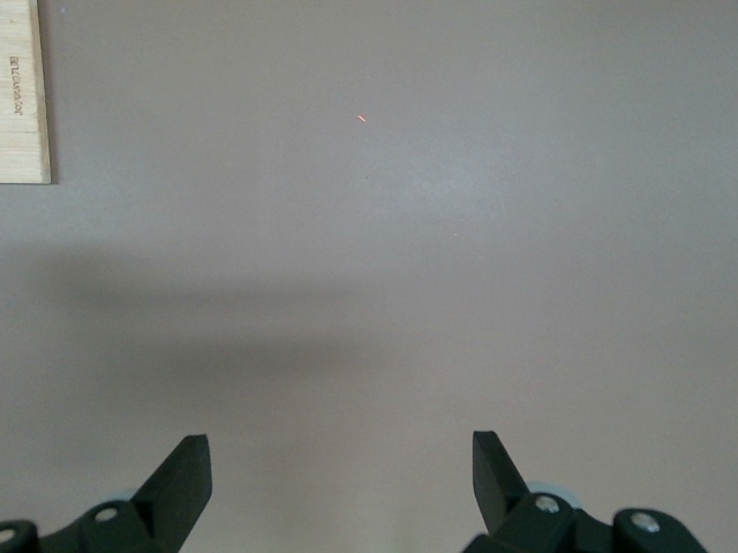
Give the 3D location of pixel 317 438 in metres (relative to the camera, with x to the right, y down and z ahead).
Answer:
(-0.078, 0.230, 0.639)

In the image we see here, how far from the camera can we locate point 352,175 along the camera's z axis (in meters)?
0.591

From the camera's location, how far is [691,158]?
58.6cm

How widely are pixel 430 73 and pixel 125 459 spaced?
0.688 m

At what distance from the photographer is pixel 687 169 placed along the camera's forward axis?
58.8 cm

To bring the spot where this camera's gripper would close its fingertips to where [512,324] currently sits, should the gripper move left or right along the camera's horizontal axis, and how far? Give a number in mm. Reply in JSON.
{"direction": "right", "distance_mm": 205}

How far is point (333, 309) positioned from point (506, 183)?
0.942 ft

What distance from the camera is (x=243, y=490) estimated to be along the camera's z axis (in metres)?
0.649

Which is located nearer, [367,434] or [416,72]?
[416,72]

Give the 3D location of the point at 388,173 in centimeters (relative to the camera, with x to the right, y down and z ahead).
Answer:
(2.1, -13.9, 59.1)

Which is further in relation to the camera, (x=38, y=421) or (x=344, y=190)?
(x=38, y=421)

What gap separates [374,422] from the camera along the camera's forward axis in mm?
635

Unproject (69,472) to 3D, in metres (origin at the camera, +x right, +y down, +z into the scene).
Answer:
(-0.441, 0.285, 0.645)

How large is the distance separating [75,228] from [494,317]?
58.4 cm

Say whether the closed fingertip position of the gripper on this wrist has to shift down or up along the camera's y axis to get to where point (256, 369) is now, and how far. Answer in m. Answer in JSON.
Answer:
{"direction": "down", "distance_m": 0.068}

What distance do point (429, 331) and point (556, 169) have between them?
27.4 centimetres

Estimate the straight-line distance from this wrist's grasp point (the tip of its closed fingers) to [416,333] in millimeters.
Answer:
461

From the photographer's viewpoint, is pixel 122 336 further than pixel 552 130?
Yes

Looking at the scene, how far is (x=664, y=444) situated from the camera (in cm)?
63.8

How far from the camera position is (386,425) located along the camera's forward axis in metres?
0.636

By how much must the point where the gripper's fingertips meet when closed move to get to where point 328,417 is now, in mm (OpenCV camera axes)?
(-52, 139, 471)

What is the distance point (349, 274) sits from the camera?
1.996 feet

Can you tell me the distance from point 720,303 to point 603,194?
0.227m

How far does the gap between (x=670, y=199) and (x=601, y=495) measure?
0.433 metres

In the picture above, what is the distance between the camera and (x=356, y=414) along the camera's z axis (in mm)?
634
